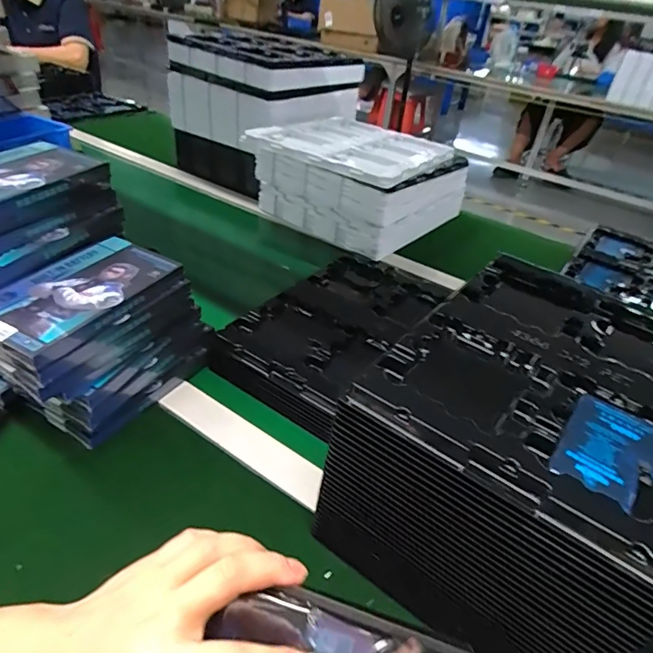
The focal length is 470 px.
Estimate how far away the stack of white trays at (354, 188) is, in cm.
90.6
